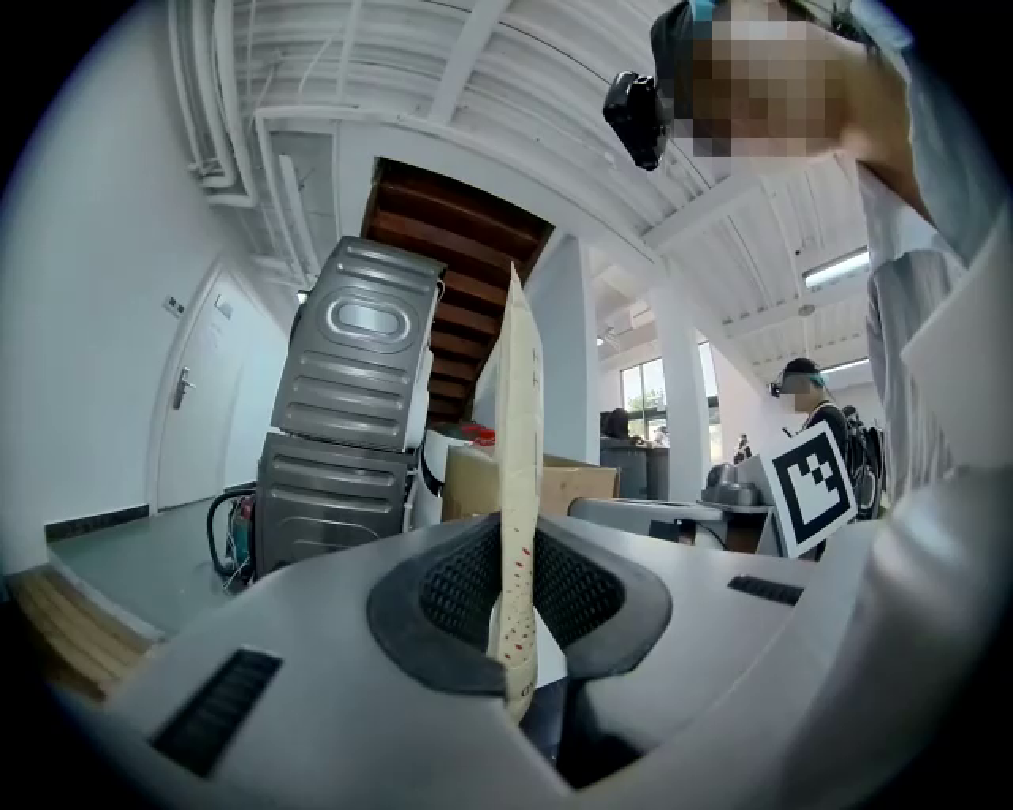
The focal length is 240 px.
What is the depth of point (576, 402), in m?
1.263
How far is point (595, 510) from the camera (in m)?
0.148
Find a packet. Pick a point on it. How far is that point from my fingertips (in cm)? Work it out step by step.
Where the fingertips would meet: pixel (525, 507), depth ≈ 11.0 cm
Packet: pixel (518, 476), depth ≈ 8.9 cm
Forward = object depth - fingertip depth = 8.9 - 11.0 = -2.1 cm
Right of the fingertips ≈ -0.4 cm
Down from the fingertips ≈ -2.3 cm
Distance = sqrt(forward^2 + right^2 + down^2) = sqrt((-2.1)^2 + (-0.4)^2 + (-2.3)^2) = 3.1 cm
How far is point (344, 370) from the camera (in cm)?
73.7
